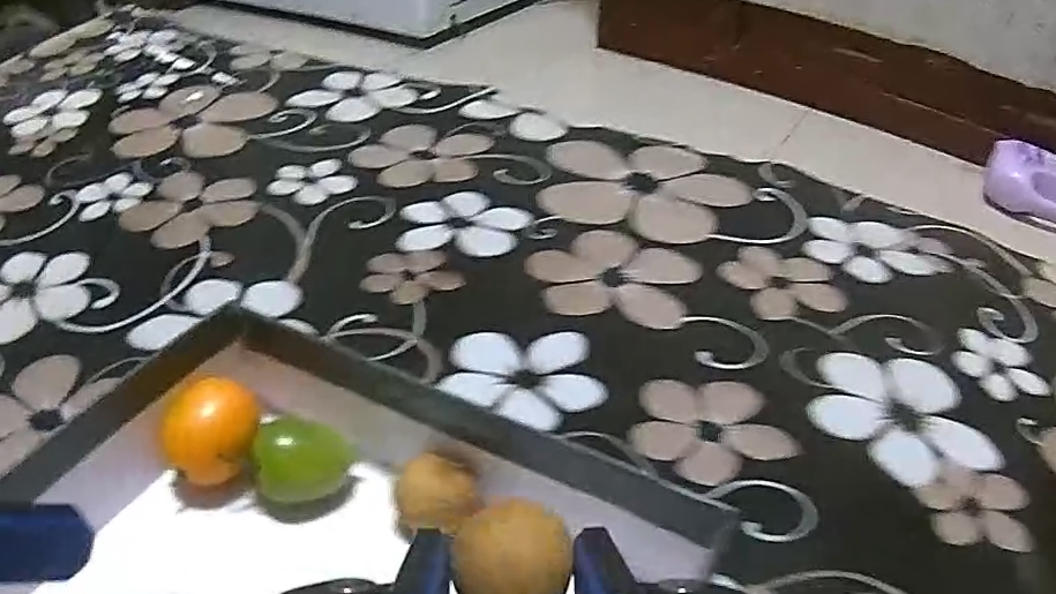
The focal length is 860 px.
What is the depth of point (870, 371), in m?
0.32
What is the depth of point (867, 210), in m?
0.42
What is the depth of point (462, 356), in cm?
32.2
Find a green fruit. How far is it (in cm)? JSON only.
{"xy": [302, 460], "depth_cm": 24.9}
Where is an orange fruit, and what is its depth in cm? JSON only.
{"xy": [212, 419], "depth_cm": 25.0}
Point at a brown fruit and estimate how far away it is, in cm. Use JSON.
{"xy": [514, 559], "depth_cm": 13.6}
